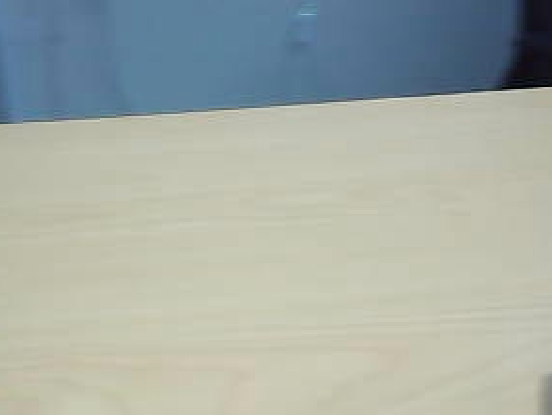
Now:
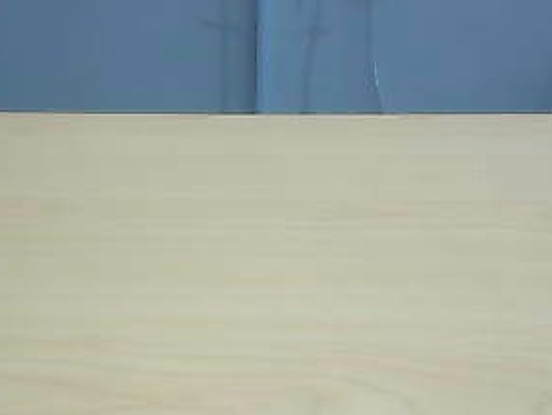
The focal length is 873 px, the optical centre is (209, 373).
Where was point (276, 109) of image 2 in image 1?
[24, 116]
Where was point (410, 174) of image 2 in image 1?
[122, 176]
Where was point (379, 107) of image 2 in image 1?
[126, 108]
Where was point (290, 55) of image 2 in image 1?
[30, 62]
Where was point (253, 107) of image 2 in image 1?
[1, 117]
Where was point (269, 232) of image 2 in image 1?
out of view
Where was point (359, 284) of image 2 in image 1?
[72, 290]
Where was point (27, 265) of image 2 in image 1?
out of view
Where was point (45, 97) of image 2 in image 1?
out of view
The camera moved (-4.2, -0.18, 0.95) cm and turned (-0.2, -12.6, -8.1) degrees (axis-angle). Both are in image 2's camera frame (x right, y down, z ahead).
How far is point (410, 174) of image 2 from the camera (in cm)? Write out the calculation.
Match in image 1: (122, 176)
Lens distortion: small
Without the rotation = (122, 176) rotated by (0.2, 12.6, 8.1) degrees = (343, 175)
Disparity in x = 343 − 410 = -67 px
Pixels from centre = 343 − 209 = 134 px
Depth = (focal length × move right − pixels from centre × move ahead) ÷ disparity = (873 × (-4.2) − 134 × 0.95) ÷ (-67) = (-3666.6 − 127.3) ÷ (-67) = -3793.9 ÷ (-67) = 56.6 cm
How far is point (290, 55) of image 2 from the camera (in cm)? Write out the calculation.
Match in image 1: (30, 62)
Lens distortion: small
Without the rotation = (30, 62) rotated by (0.2, 12.6, 8.1) degrees = (269, 55)
Disparity in x = 269 − 290 = -21 px
Pixels from centre = 269 − 209 = 60 px
Depth = (focal length × move right − pixels from centre × move ahead) ÷ disparity = (873 × (-4.2) − 60 × 0.95) ÷ (-21) = (-3666.6 − 57) ÷ (-21) = -3723.6 ÷ (-21) = 177.3 cm
